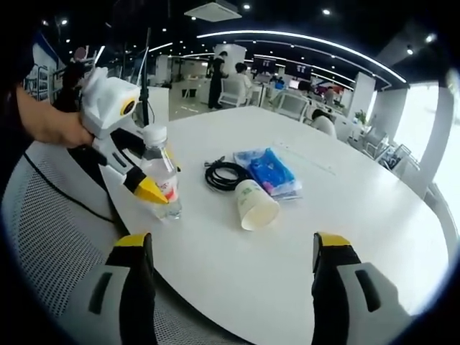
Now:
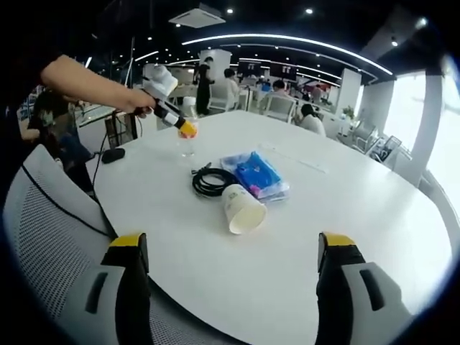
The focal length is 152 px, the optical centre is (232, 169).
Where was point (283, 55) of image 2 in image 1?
[298, 54]
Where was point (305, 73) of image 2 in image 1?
[319, 74]
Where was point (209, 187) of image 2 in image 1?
[222, 181]
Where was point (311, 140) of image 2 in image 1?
[323, 141]
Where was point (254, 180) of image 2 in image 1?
[267, 177]
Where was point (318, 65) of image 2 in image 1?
[333, 67]
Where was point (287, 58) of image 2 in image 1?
[303, 58]
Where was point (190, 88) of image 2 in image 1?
[204, 81]
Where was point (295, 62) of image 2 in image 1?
[310, 62]
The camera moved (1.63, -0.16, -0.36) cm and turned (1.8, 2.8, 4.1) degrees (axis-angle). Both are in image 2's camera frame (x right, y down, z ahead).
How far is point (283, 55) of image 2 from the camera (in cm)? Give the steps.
Match in image 1: (298, 54)
Lens distortion: too large to triangulate
Depth ≈ 414.3 cm
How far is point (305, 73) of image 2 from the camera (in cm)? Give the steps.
Match in image 1: (319, 74)
Lens distortion: too large to triangulate
Depth ≈ 425.9 cm
